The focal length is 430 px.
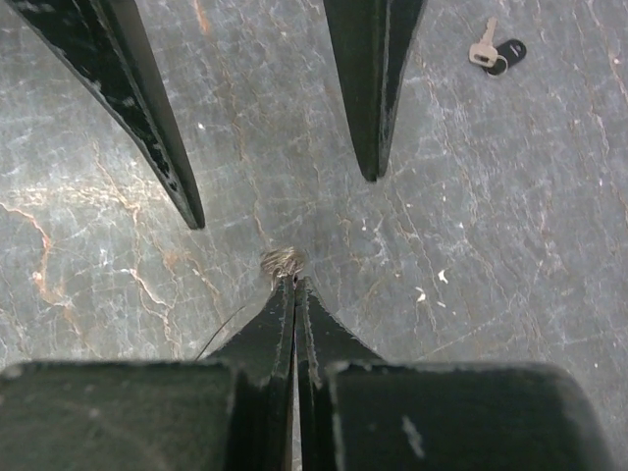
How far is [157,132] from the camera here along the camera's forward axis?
108mm

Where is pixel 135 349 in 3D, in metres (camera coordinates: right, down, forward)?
(-0.128, 0.082, 0.299)

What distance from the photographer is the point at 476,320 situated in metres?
0.350

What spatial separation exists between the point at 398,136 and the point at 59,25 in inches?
11.93

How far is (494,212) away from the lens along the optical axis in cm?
36.6

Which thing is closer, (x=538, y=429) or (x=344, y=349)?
(x=538, y=429)

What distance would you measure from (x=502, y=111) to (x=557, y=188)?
3.31 inches

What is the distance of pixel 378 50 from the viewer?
113 millimetres

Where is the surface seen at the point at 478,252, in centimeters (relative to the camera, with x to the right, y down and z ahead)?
(13.7, 1.4, 35.8)

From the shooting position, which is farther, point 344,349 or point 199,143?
point 199,143

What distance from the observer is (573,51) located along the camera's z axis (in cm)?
40.3

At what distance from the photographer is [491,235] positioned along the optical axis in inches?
14.26

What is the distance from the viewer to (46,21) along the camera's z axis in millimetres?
84

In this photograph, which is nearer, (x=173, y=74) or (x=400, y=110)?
(x=173, y=74)

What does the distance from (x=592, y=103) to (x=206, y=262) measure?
377mm

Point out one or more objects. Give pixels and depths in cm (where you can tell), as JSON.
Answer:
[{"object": "black-headed key", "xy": [492, 55], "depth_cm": 38.2}, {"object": "coil", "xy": [281, 260]}]

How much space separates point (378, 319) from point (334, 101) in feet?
0.594

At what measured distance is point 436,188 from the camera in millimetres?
359
